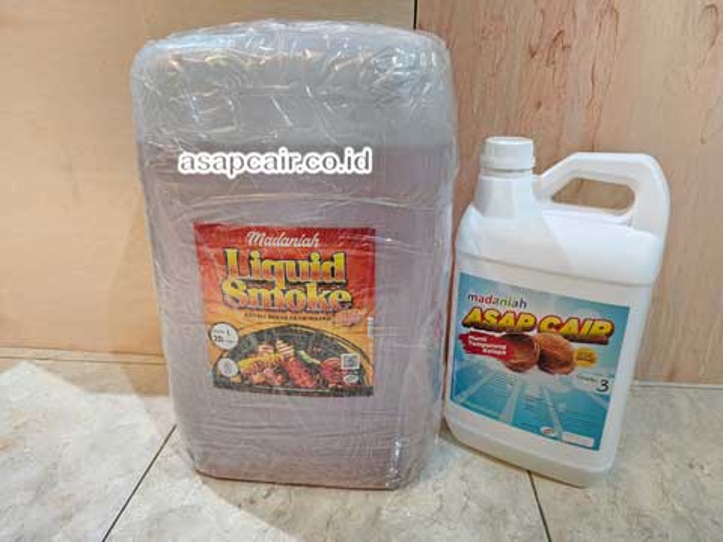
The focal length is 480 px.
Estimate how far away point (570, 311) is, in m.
0.43
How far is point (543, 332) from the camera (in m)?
0.43
